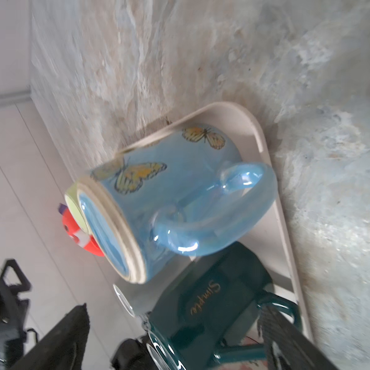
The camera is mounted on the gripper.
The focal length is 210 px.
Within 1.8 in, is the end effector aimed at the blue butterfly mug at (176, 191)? Yes.
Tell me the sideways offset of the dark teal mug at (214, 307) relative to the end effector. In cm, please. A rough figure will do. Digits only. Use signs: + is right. 4
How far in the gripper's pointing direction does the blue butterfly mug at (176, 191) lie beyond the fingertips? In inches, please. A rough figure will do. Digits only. 2
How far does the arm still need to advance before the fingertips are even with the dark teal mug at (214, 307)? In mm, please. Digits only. 62
